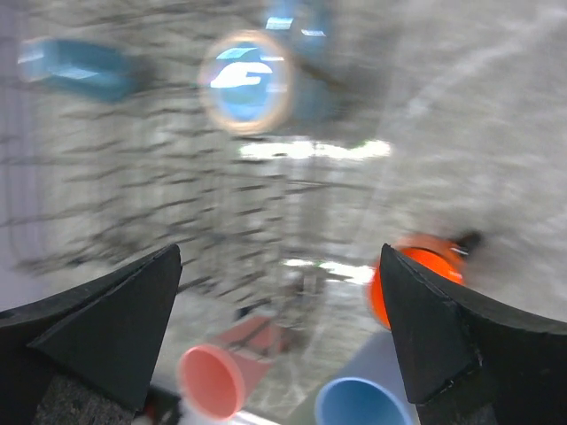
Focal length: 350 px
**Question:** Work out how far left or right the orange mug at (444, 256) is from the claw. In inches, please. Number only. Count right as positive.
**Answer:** 5.6

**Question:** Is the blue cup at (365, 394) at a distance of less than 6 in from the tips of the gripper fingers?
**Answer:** No

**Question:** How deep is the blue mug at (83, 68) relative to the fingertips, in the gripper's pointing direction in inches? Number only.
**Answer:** 13.3

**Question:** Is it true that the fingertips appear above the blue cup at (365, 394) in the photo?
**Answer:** Yes

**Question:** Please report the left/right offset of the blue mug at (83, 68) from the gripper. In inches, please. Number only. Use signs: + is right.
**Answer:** -10.3

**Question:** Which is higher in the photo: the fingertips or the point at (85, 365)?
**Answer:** The fingertips

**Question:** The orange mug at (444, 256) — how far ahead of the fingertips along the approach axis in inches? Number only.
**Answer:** 3.4

